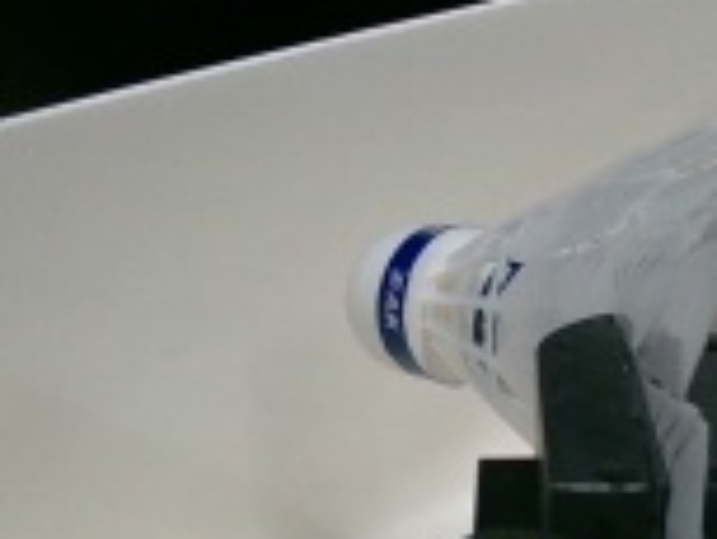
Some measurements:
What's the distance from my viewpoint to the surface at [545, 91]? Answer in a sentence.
The surface at [545, 91] sits about 23.3 cm away.

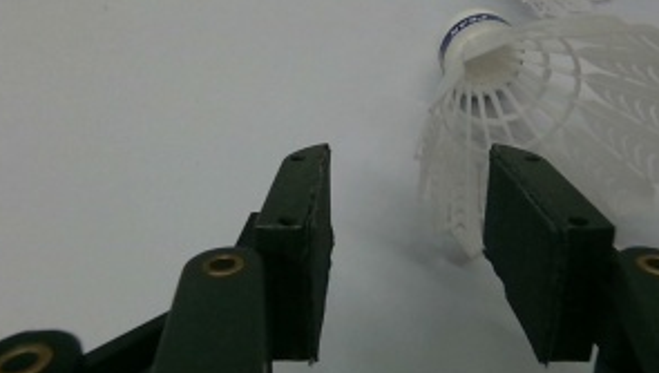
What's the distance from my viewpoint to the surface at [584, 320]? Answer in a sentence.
The surface at [584, 320] sits about 6.8 cm away.

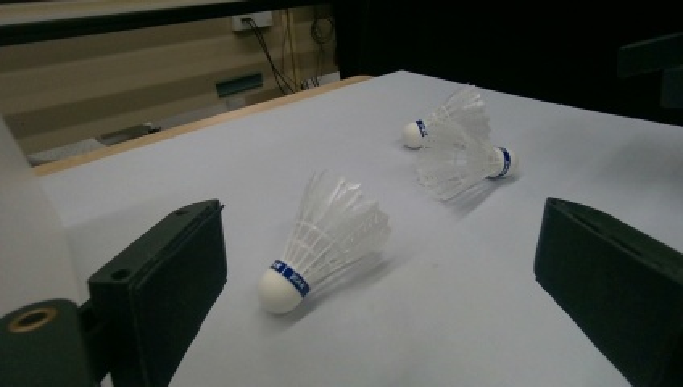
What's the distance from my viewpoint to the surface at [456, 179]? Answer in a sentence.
The surface at [456, 179] sits about 29.2 cm away.

